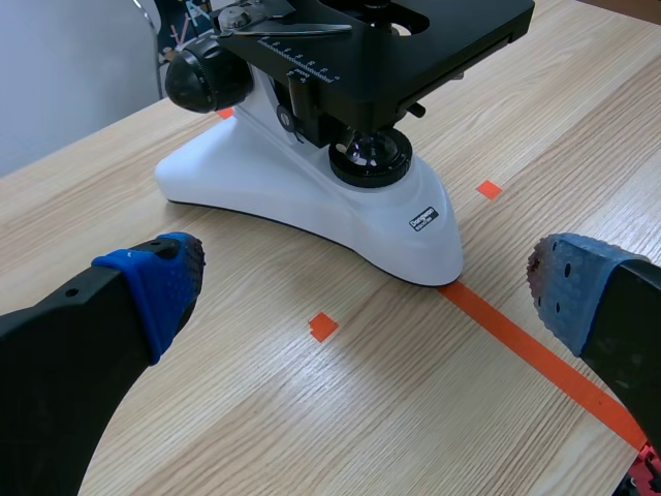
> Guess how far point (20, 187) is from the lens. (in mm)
446 mm
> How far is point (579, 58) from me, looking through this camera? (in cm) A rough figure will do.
52 cm
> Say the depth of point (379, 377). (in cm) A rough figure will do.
30 cm
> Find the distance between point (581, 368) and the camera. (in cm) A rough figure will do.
29 cm
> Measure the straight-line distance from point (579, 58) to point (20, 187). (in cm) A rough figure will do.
70 cm
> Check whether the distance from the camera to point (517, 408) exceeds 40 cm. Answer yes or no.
no
